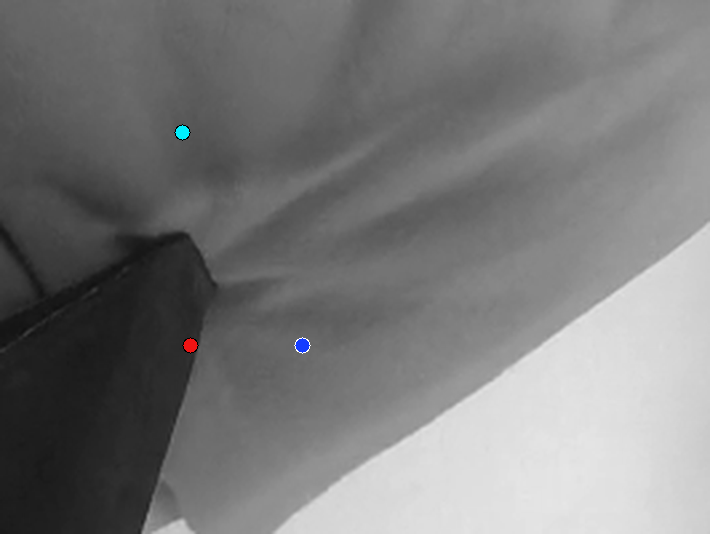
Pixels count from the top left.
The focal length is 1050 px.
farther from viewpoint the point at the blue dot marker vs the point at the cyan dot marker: the point at the blue dot marker
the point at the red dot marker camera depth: 155 millimetres
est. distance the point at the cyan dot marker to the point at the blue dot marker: 45 millimetres
